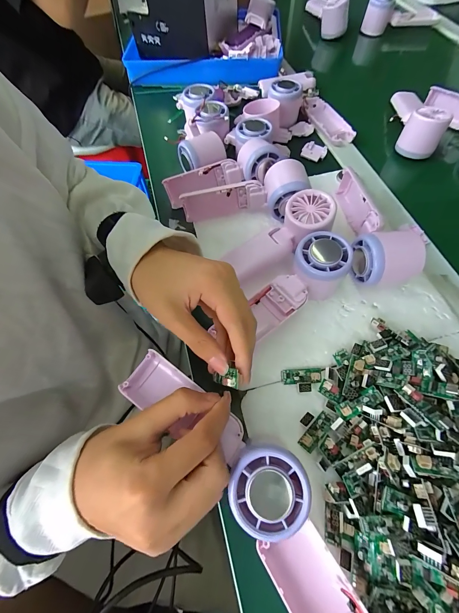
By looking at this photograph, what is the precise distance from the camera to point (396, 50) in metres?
0.648

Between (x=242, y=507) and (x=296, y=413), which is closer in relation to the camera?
(x=242, y=507)

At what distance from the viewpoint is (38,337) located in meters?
0.220

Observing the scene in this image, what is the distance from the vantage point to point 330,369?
263 mm

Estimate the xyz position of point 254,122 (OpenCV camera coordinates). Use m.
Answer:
(0.037, -0.271, 0.388)

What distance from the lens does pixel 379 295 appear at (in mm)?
298

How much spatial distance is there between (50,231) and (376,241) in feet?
1.016

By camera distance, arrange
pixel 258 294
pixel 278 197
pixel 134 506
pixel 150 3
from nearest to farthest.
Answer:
pixel 134 506, pixel 258 294, pixel 278 197, pixel 150 3

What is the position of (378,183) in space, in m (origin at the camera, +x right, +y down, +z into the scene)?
(0.228, -0.188, 0.402)

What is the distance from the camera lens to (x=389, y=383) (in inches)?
9.08

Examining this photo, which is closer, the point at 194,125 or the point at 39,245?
the point at 39,245

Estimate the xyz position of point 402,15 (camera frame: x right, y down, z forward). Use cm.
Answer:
(38.2, -64.3, 58.3)

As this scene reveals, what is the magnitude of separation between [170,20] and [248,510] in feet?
2.434

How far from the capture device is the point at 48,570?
0.212 m

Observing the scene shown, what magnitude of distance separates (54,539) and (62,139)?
353 millimetres

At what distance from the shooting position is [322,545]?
188 millimetres

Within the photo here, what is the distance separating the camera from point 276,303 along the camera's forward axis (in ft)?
0.911

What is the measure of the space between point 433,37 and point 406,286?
72.4cm

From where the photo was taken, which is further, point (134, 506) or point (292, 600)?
point (292, 600)

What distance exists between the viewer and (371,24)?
1.980 feet

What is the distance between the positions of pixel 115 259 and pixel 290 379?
20.3cm

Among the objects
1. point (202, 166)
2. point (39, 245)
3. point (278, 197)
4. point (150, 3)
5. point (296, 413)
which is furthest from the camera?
point (150, 3)
